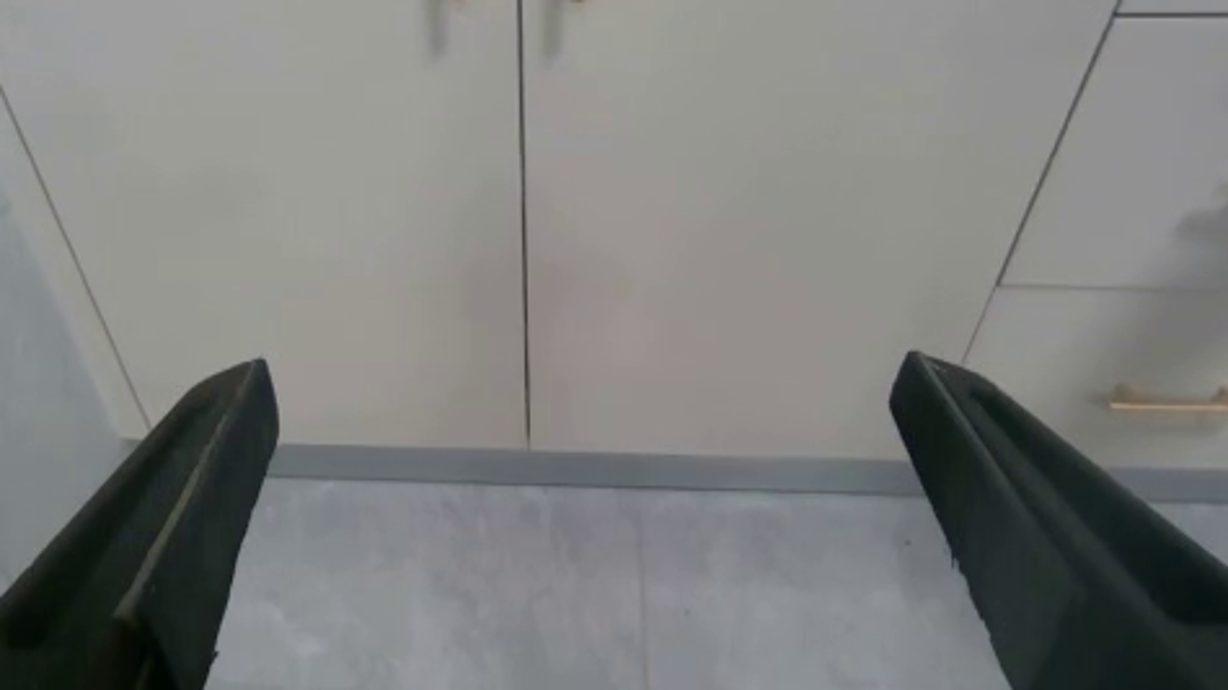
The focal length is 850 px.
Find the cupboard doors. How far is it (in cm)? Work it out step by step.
Pixel: (740, 182)
Endpoints: (528, 202), (1025, 202)
Apparent span = 1025 - 528 = 497 px
Actual span ~ 41.2 cm
Distance = focal length * actual span / apparent span = 850 * 41.2 / 497 = 70.5 cm
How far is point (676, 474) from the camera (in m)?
1.01
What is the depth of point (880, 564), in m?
0.93
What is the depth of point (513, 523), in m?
1.00
